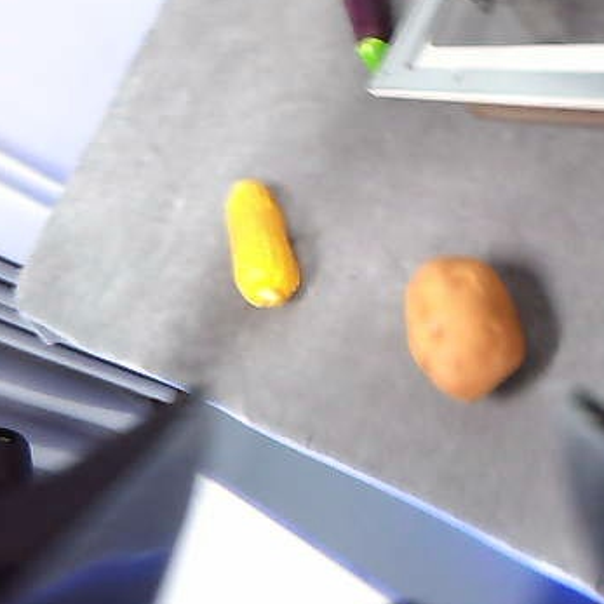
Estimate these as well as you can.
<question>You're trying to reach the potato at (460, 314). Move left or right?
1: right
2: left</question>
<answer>1</answer>
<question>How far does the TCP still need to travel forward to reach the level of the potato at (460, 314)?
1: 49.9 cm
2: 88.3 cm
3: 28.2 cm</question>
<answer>3</answer>
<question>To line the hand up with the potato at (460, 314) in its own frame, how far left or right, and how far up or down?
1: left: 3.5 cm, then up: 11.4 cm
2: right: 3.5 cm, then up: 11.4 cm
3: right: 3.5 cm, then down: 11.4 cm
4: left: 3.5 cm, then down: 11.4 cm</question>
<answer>3</answer>
